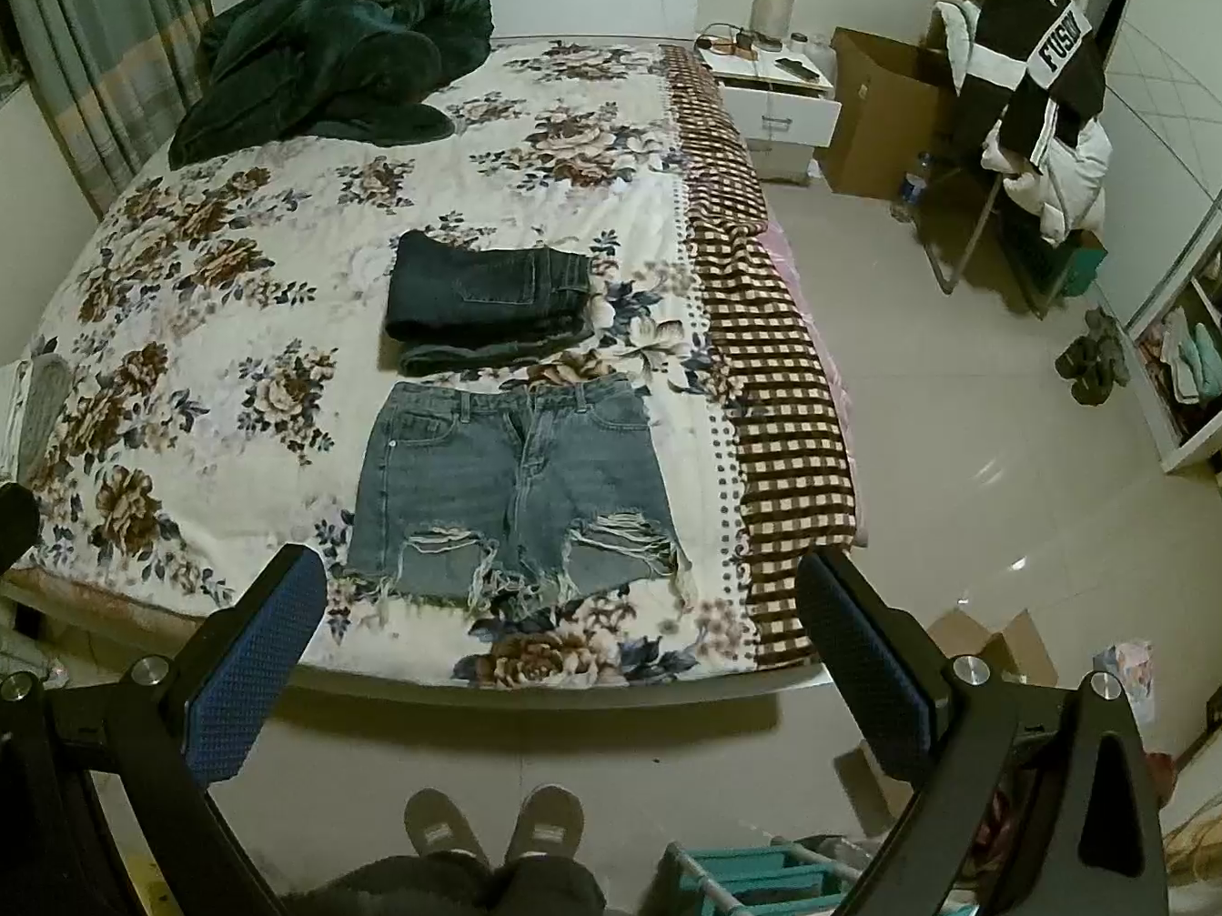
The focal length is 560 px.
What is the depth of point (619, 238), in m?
1.067
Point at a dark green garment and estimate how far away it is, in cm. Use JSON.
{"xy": [338, 55], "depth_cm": 120.7}
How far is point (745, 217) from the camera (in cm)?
110.6
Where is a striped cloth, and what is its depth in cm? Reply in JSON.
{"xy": [799, 502], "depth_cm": 76.1}
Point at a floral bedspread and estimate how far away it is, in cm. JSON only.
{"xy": [217, 317], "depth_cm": 99.1}
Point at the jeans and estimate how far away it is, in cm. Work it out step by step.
Position in the image: (516, 502)
Edges: (358, 504), (664, 492)
Size in pixels = √((664 - 358)² + (504 - 492)²) = 306 px
Physical size ≈ 45.1 cm
Depth = focal length × physical size / size in pixels = 560 × 45.1 / 306 = 82.5 cm
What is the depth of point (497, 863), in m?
0.816
